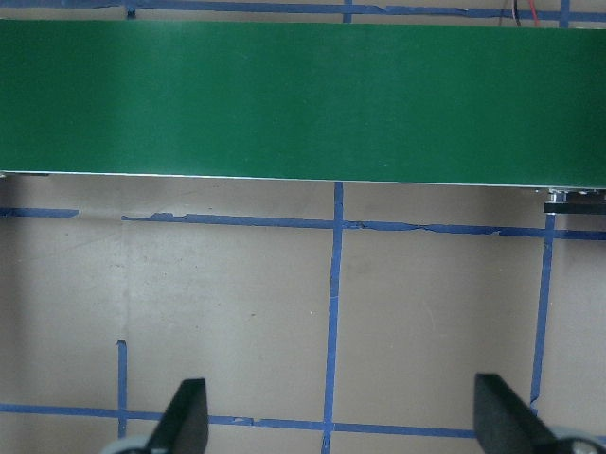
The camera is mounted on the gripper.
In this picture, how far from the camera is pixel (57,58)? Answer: 16.8 inches
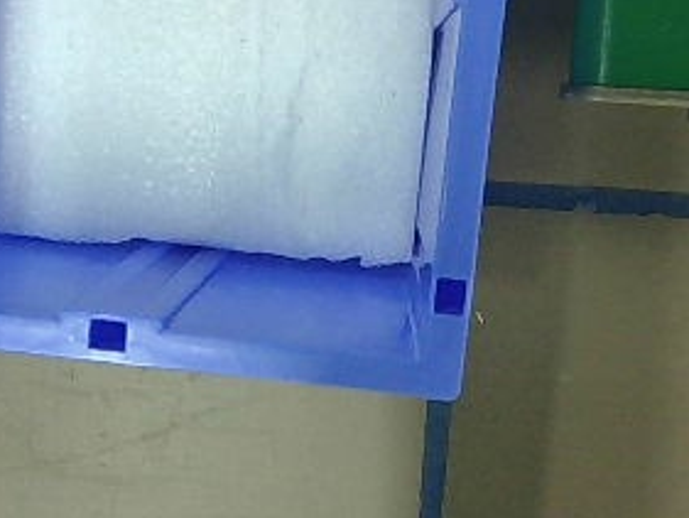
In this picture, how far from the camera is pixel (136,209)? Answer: 16.5 inches
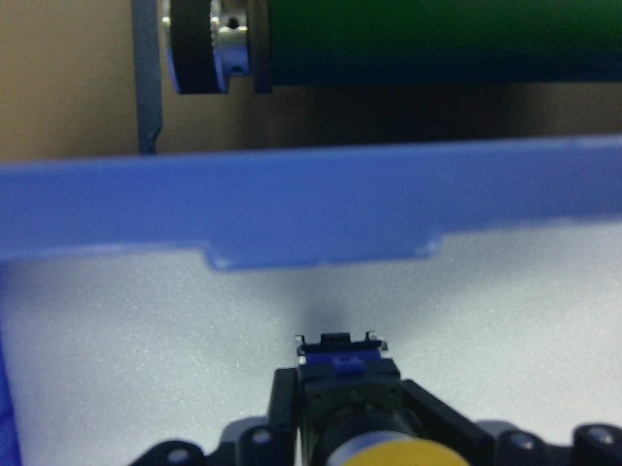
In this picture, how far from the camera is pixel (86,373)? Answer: 6.5 inches
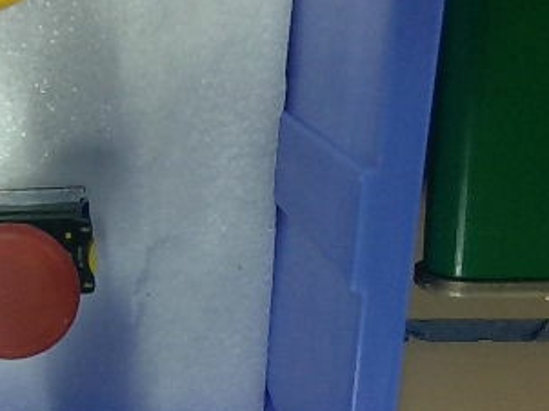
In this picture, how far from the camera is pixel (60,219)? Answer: 10.0 inches
